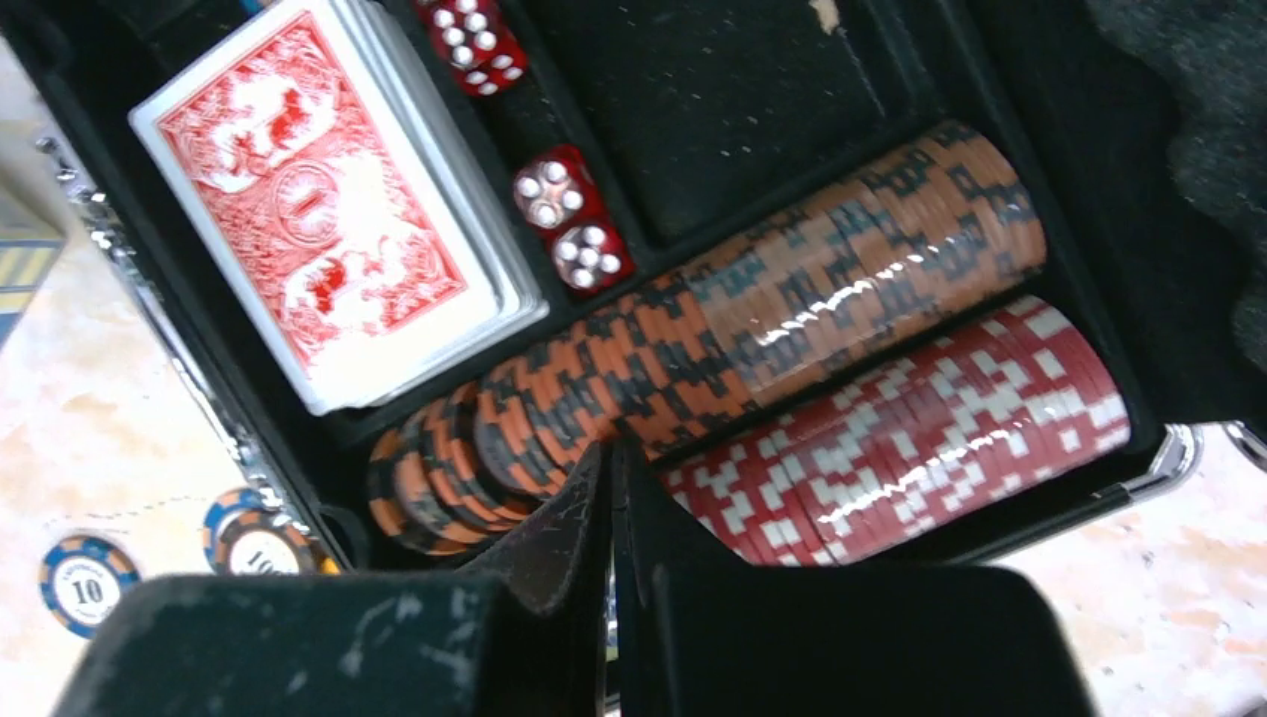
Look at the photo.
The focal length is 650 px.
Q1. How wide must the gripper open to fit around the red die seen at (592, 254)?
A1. 0.7 inches

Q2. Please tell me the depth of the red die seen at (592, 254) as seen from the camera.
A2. 6.3 inches

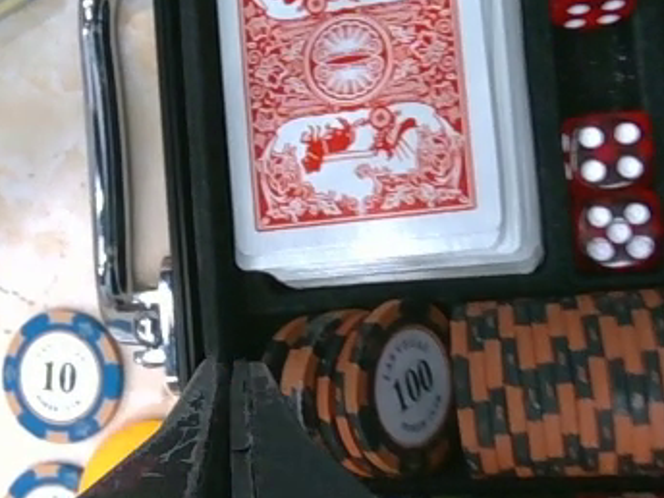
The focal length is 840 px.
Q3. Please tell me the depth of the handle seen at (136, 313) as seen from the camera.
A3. 8.5 inches

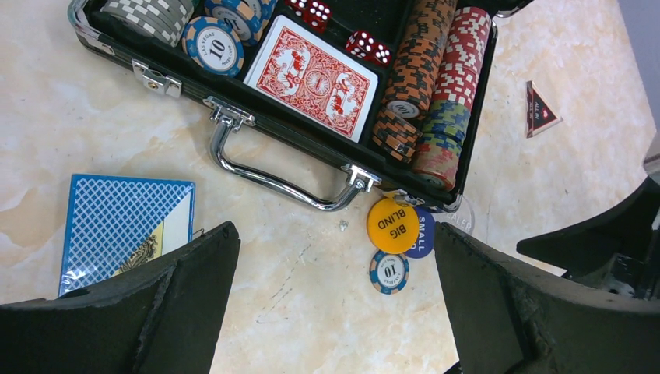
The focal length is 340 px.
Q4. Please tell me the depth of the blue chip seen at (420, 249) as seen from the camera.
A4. 12.0 inches

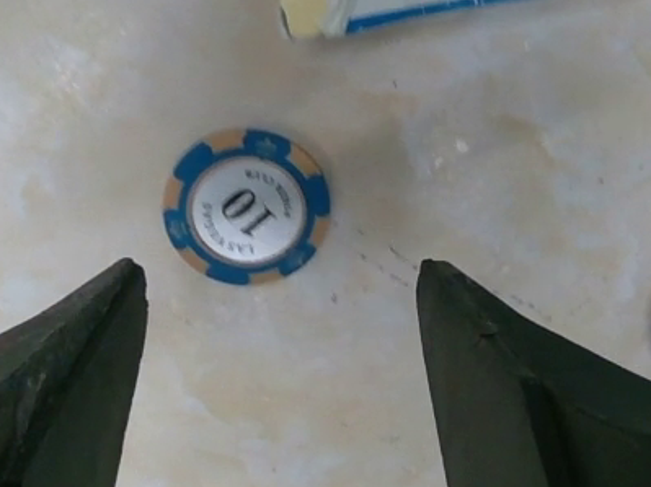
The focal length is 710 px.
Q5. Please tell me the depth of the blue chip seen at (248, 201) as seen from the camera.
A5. 6.7 inches

